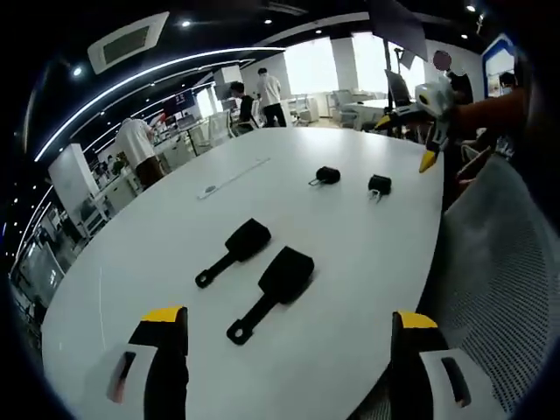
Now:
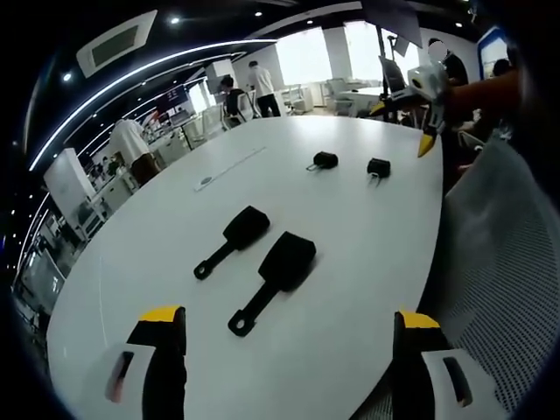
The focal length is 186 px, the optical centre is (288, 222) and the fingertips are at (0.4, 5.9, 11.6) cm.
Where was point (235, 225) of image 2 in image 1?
[237, 237]
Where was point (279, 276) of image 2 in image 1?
[278, 289]
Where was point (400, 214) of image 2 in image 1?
[398, 231]
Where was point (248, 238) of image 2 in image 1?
[249, 250]
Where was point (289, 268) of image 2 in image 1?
[288, 282]
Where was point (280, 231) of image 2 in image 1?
[280, 245]
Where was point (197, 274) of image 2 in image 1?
[198, 282]
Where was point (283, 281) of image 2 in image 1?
[282, 294]
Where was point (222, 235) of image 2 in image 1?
[224, 246]
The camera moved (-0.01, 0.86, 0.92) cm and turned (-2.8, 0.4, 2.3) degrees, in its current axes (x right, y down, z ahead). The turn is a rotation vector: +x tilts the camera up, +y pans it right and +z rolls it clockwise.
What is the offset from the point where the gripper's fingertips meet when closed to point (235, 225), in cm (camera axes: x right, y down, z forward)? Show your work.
Same point in image 1: (237, 237)
Lens distortion: small
Corrected for the turn = (237, 237) rotated by (2.8, -0.4, -2.3) degrees = (236, 230)
Disparity in y = 230 - 225 = 5 px, too small to triangulate
Estimated depth ≈ 30.8 cm
Right of the camera ≈ -9.0 cm
Down from the camera ≈ 0.5 cm
Offset = (right, down, depth) - fingertips = (-9.0, 0.5, 30.8) - (0.4, 5.9, 11.6) = (-9.4, -5.4, 19.2) cm
Is that point where the fingertips would close? no
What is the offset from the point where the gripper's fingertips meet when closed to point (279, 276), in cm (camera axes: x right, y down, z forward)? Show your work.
Same point in image 1: (278, 289)
Lens distortion: small
Corrected for the turn = (278, 289) rotated by (2.8, -0.4, -2.3) degrees = (279, 279)
Disparity in y = 279 - 276 = 3 px, too small to triangulate
Estimated depth ≈ 22.6 cm
Right of the camera ≈ -1.1 cm
Down from the camera ≈ 6.9 cm
Offset = (right, down, depth) - fingertips = (-1.1, 6.9, 22.6) - (0.4, 5.9, 11.6) = (-1.5, 1.0, 11.0) cm
Is that point where the fingertips would close? no
